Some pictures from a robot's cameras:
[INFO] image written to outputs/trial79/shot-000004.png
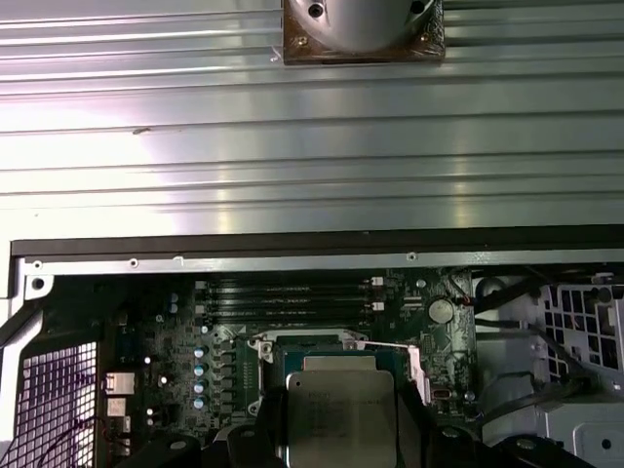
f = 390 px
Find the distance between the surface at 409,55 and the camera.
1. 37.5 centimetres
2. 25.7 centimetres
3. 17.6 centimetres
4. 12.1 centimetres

1

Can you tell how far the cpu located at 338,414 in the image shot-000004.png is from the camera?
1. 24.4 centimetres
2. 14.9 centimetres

2

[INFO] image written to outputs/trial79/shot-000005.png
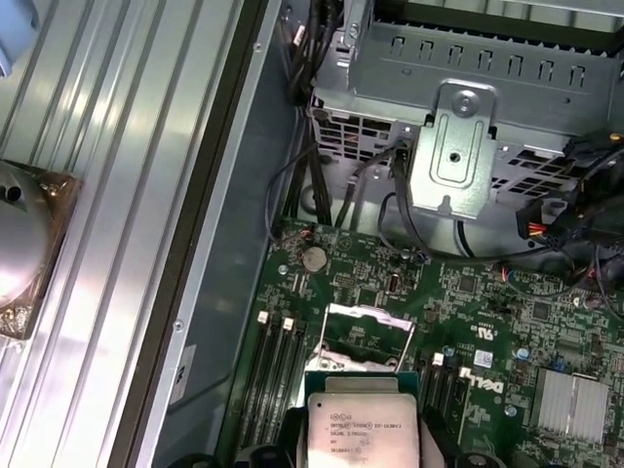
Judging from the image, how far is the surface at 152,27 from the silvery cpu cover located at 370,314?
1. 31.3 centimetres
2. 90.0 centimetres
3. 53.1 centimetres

1

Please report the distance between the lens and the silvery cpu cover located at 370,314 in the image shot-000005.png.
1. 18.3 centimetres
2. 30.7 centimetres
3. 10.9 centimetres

2

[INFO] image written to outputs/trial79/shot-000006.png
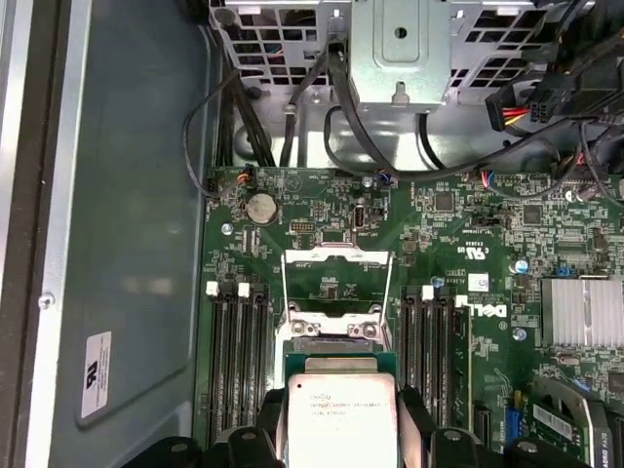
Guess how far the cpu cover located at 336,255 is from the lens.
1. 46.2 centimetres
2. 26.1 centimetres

2

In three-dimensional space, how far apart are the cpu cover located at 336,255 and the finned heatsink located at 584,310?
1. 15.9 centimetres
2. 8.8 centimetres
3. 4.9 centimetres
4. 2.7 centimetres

1

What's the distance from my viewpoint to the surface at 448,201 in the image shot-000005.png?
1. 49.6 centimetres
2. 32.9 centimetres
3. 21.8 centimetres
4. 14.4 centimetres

3

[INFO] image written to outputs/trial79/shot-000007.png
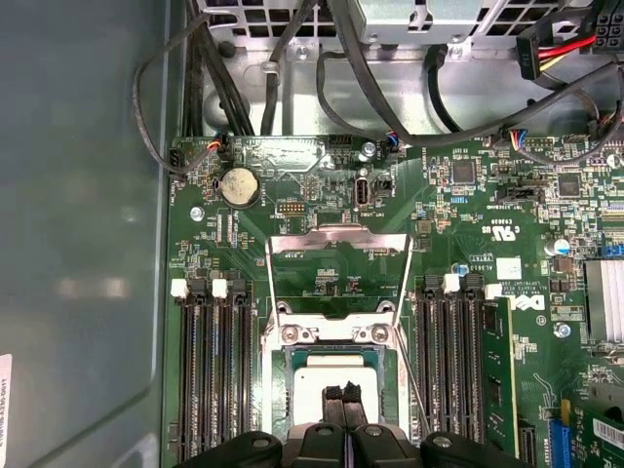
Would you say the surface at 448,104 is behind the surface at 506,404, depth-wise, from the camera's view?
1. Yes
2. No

1

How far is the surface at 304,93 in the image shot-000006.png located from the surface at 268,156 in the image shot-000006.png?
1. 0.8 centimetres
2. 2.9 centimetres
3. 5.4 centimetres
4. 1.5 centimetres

3

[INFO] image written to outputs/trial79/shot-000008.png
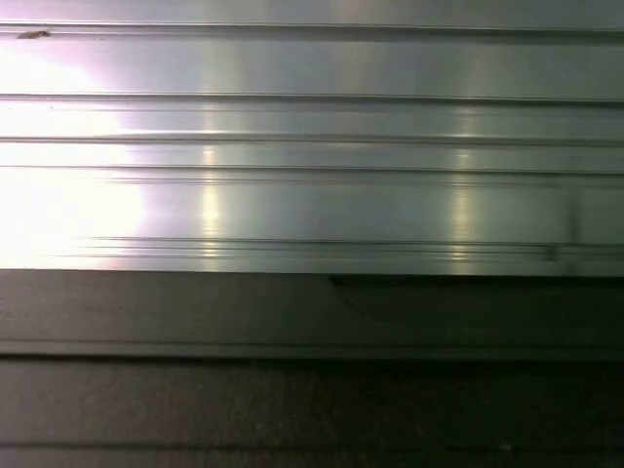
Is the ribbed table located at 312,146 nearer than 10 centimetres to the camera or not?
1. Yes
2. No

2

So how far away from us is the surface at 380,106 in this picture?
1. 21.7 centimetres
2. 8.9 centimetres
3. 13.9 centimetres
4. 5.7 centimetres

1

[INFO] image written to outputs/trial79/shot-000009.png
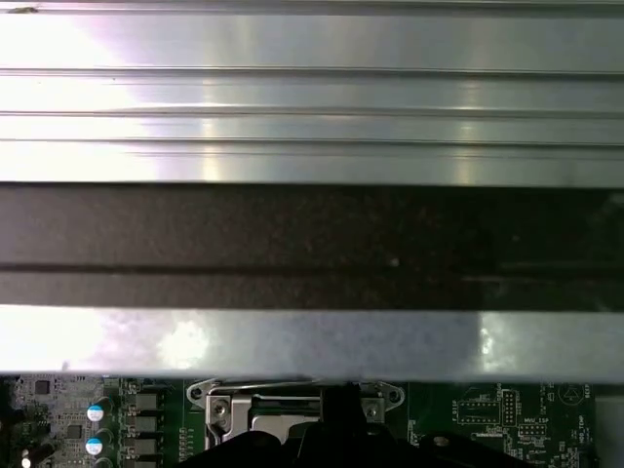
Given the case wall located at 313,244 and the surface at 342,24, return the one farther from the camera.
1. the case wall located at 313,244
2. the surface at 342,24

2

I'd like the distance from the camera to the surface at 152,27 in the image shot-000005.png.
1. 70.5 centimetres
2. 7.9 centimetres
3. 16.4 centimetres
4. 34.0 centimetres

4

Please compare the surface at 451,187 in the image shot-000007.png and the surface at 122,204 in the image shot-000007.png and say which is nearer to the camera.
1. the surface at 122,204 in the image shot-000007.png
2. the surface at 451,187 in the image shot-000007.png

1

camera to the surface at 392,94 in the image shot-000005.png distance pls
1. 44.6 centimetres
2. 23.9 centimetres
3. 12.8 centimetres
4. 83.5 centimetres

2

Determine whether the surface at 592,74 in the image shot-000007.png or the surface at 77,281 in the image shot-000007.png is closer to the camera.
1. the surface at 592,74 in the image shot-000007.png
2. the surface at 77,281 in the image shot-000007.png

2

